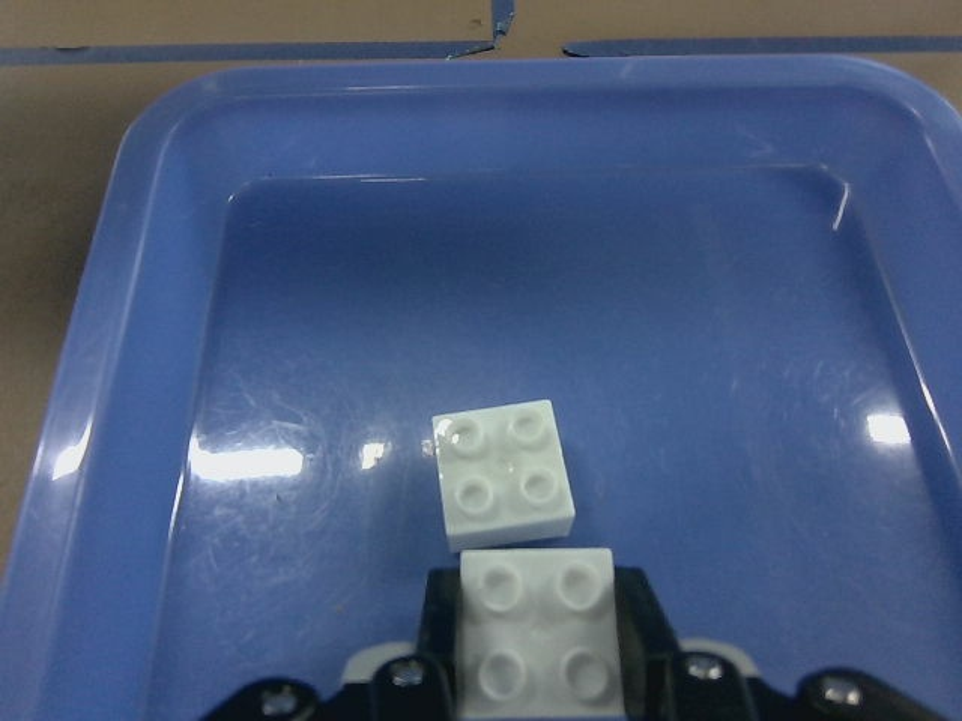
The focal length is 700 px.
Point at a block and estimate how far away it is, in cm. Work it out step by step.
Pixel: (505, 494)
Edges: (440, 484), (564, 466)
Apparent span = √((564 − 440)² + (484 − 466)²) = 125 px
True span ≈ 3.1 cm
Distance from the camera = focal length × true span / apparent span = 700 × 3.1 / 125 = 17.4 cm
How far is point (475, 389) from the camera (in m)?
0.21
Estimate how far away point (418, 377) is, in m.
0.21
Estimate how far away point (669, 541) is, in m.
0.19
